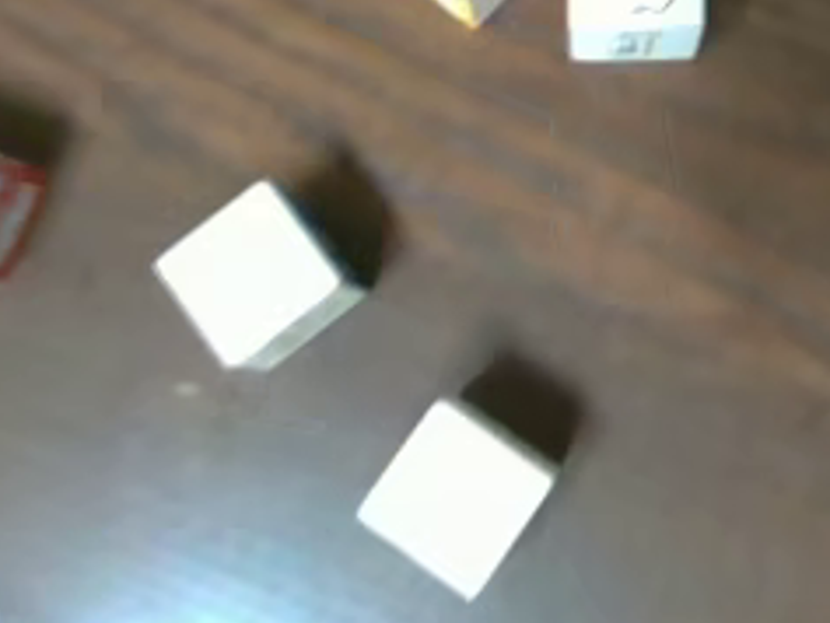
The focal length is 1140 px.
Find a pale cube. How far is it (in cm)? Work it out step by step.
Pixel: (250, 274)
Opposite edges: (197, 327), (312, 236)
Apparent size = sqrt((312 - 197)^2 + (327 - 236)^2) = 147 px
Actual size: about 3.2 cm
Depth = focal length * actual size / apparent size = 1140 * 3.2 / 147 = 24.8 cm
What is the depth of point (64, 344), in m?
0.278
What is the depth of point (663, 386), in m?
0.270
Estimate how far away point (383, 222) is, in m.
0.278
